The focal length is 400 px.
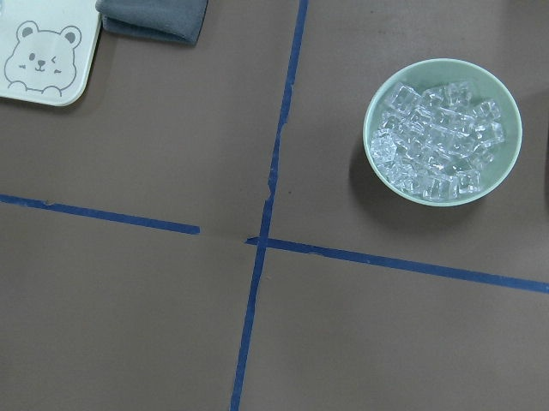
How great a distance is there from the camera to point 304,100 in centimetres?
43.7

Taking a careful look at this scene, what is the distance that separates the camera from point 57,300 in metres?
0.461

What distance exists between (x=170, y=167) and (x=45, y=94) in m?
0.188

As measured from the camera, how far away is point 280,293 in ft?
1.384

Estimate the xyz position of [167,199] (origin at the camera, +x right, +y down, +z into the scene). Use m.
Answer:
(-0.123, -0.005, 0.451)

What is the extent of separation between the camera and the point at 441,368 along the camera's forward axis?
391 mm

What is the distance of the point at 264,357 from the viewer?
1.373 feet

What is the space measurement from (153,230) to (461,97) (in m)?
0.351

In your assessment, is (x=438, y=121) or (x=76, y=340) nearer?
(x=438, y=121)

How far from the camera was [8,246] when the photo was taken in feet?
1.568

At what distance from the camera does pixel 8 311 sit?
0.470 meters

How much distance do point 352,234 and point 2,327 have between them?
0.425 metres

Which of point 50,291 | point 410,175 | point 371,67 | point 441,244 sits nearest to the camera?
point 410,175

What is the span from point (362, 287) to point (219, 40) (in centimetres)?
32.0

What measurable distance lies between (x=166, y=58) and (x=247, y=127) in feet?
0.429

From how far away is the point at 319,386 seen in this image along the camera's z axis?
0.407 meters

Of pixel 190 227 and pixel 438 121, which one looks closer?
pixel 438 121

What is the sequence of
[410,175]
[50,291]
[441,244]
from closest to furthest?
1. [410,175]
2. [441,244]
3. [50,291]

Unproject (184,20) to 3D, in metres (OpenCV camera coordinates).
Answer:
(-0.103, -0.207, 0.447)

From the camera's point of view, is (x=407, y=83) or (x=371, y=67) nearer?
(x=407, y=83)

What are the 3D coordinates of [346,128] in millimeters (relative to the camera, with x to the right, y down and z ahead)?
(77, -82, 427)

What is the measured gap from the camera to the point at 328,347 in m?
0.409

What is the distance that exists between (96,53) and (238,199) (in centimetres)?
25.5
